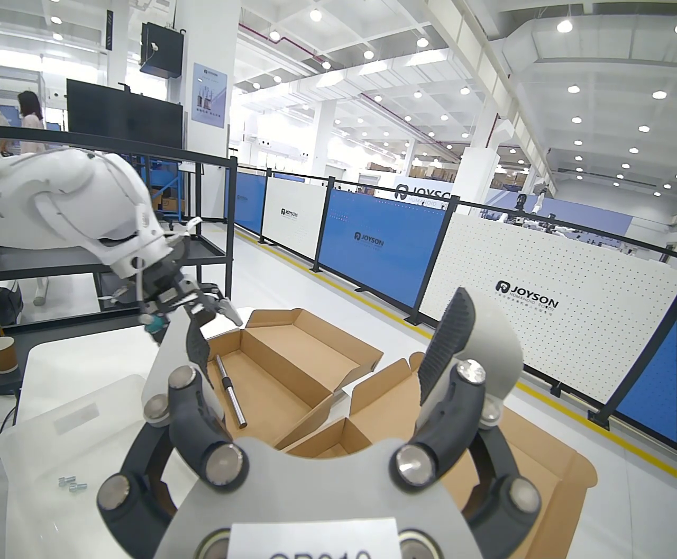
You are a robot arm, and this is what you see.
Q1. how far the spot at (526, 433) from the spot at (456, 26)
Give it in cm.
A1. 353.4 centimetres

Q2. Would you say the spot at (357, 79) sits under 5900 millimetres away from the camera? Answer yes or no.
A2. yes

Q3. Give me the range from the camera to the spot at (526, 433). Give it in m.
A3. 0.419 metres

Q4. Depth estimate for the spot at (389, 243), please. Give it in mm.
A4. 2203 millimetres

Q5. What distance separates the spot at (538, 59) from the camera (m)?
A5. 2.808 metres

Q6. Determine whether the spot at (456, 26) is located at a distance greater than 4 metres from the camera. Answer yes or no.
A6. no

